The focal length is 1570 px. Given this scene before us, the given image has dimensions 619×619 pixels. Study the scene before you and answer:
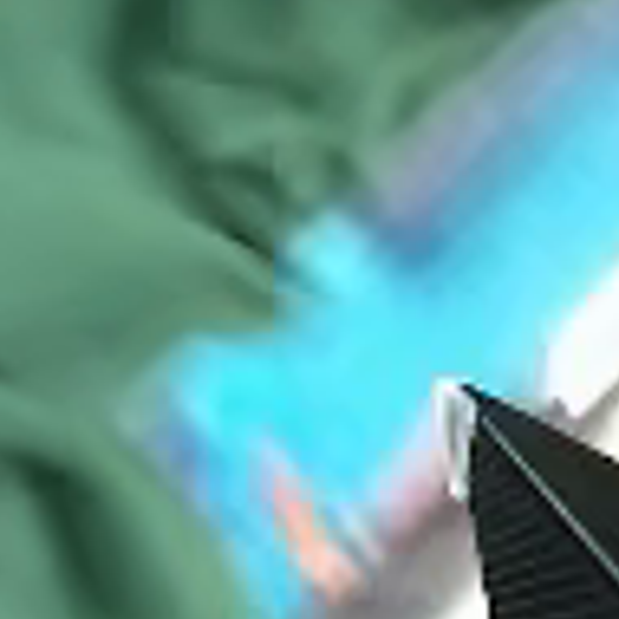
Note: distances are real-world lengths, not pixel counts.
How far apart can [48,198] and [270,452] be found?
0.379 ft

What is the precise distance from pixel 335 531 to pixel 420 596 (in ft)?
0.147

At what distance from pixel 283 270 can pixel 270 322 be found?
0.65 inches

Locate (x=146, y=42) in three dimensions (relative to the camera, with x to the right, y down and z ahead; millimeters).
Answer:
(-45, -75, 435)

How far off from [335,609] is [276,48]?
0.178 meters

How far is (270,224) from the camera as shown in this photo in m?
0.474

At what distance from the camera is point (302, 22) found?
18.76 inches

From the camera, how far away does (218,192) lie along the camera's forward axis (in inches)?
18.04

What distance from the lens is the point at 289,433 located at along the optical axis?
1.603 feet

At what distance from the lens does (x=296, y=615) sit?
49.6 cm

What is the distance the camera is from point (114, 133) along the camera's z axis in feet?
1.408

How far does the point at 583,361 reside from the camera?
58.8 cm

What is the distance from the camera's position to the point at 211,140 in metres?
0.455

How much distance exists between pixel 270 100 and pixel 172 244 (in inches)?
2.24

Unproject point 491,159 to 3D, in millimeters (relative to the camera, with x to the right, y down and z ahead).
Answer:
(62, -52, 546)

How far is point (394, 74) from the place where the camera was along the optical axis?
0.506 m

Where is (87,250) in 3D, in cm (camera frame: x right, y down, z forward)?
(-6.0, -1.6, 42.5)

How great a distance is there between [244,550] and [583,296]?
17.7 centimetres
